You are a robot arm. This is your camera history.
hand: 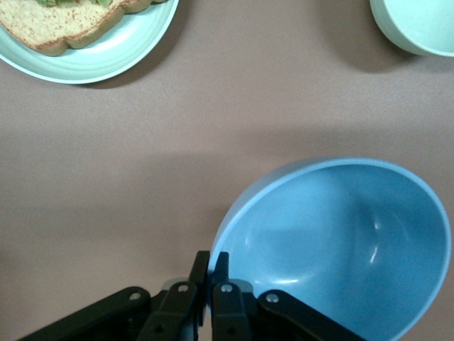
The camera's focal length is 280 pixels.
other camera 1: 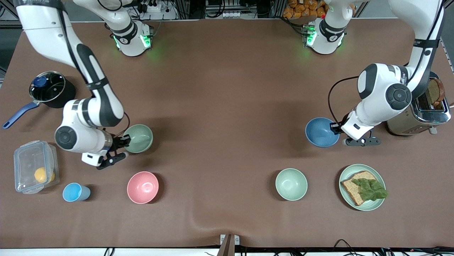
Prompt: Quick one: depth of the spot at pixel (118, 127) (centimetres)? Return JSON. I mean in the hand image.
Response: {"value_cm": 27.6}

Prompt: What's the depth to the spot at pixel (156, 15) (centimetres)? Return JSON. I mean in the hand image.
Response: {"value_cm": 24.6}

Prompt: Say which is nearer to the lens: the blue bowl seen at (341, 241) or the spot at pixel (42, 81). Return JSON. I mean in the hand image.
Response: {"value": "blue bowl seen at (341, 241)"}

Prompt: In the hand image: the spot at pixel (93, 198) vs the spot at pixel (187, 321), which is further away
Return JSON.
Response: {"value": "spot at pixel (93, 198)"}

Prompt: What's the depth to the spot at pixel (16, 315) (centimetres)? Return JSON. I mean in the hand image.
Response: {"value_cm": 31.6}

